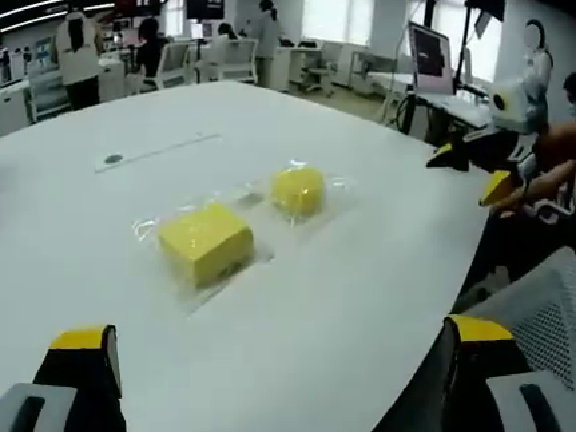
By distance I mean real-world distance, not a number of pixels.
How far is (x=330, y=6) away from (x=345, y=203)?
18.351ft

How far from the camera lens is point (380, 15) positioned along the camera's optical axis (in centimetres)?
387.1

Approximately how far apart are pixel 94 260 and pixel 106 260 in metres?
0.02

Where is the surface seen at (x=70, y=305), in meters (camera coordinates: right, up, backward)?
(-0.231, -0.101, -0.227)

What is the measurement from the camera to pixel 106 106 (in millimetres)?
814

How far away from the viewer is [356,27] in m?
4.23

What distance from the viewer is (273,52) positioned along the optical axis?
10.884ft

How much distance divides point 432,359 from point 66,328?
0.37 meters

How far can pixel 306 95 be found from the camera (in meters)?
4.21

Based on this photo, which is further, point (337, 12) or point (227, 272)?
point (337, 12)

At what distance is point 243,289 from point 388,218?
243 millimetres

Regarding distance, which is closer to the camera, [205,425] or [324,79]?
[205,425]

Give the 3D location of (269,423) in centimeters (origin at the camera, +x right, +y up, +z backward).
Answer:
(-1.3, -16.2, -17.8)

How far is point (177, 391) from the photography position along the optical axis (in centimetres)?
18.8

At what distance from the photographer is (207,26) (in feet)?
9.85

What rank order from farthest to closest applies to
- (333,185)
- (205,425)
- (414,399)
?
1. (333,185)
2. (414,399)
3. (205,425)

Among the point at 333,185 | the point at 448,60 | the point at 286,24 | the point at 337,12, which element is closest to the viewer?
the point at 333,185

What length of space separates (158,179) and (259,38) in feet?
11.38

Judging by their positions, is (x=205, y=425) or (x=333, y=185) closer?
(x=205, y=425)

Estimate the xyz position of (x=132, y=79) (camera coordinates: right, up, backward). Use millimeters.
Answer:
(-1619, 1396, -2385)

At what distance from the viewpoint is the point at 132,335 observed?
8.74 inches

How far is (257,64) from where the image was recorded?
138.59 inches

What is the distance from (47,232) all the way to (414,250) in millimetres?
524
